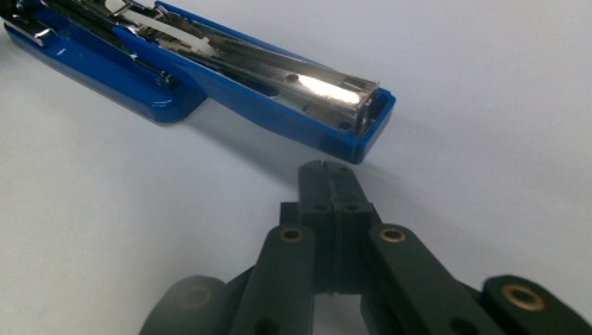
Operator: camera to the surface at (98, 289) distance pls
Robot: 0.101 m.
Operator: How far into the scene is the surface at (46, 306), counting from the camera?
Robot: 0.098 m.
Operator: what is distance of the surface at (64, 143) to the camera
Robot: 0.133 m.
Operator: Please compute the straight-line distance between the surface at (64, 143) and the surface at (486, 110).
Robot: 0.189 m.
Operator: is the surface at (338, 81) behind the surface at (486, 110) depth-wise
Robot: No.
Operator: Judge whether the surface at (455, 300) lies more than 0.02 m away from the camera.
Robot: Yes.
